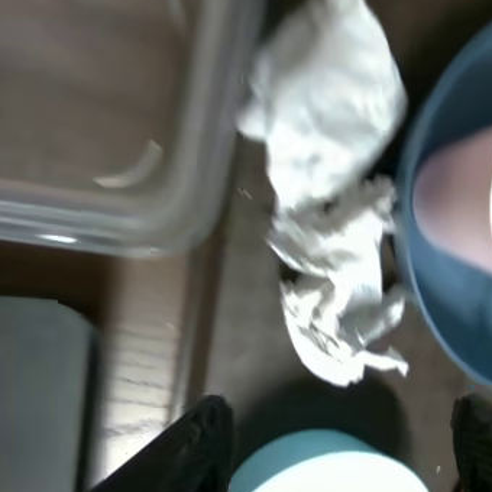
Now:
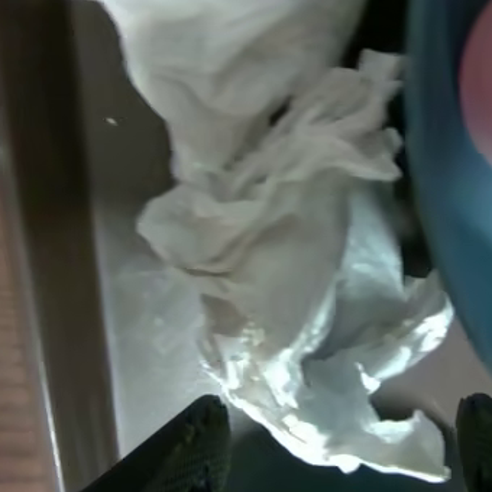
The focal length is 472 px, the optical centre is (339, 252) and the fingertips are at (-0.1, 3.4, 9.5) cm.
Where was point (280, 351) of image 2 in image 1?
[330, 305]
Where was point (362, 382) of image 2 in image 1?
[359, 340]
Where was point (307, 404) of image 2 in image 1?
[339, 335]
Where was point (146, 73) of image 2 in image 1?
[278, 174]
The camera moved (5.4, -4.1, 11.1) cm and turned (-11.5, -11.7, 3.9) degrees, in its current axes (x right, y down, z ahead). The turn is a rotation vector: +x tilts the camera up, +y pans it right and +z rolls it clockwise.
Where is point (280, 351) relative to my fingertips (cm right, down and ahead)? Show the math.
In image 1: (330, 305)
Lens distortion: small
With the camera's turn undone = (330, 305) rotated by (11.5, 11.7, -3.9) degrees = (428, 207)
Parallax in x = 428 - 280 = 148 px
Pixels from centre = 428 - 339 = 89 px
Depth = (focal length * move right - pixels from centre * move ahead) / parallax = (472 * 5.4 - 89 * 11.1) / 148 = (2548.8 - 987.9) / 148 = 1560.9 / 148 = 10.5 cm
Right of the camera = (x - centre x) * depth / focal length = (280 - 339) * 10.5 / 472 = -1.3 cm
Down from the camera = (y - centre y) * depth / focal length = (351 - 252) * 10.5 / 472 = 2.2 cm
From the fingertips = (right, down, depth) - fingertips = (-1.3, 2.2, 10.5) - (-0.1, 3.4, 9.5) = (-1.2, -1.2, 1.0) cm
If I closed now, would that point be between the fingertips? maybe
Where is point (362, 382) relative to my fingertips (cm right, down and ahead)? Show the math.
In image 1: (359, 340)
Lens distortion: small
With the camera's turn undone = (359, 340) rotated by (11.5, 11.7, -3.9) degrees = (460, 240)
Parallax in y = 240 - 382 = -142 px
Pixels from centre = 240 - 252 = -12 px
Depth = (focal length * move down - pixels from centre * move ahead) / parallax = (472 * (-4.1) - (-12) * 11.1) / (-142) = (-1935.2 - (-133.2)) / (-142) = -1802 / (-142) = 12.7 cm
Right of the camera = (x - centre x) * depth / focal length = (362 - 339) * 12.7 / 472 = 0.6 cm
Down from the camera = (y - centre y) * depth / focal length = (382 - 252) * 12.7 / 472 = 3.5 cm
From the fingertips = (right, down, depth) - fingertips = (0.6, 3.5, 12.7) - (-0.1, 3.4, 9.5) = (0.7, 0.1, 3.2) cm
If I closed now, would that point be between the fingertips? no
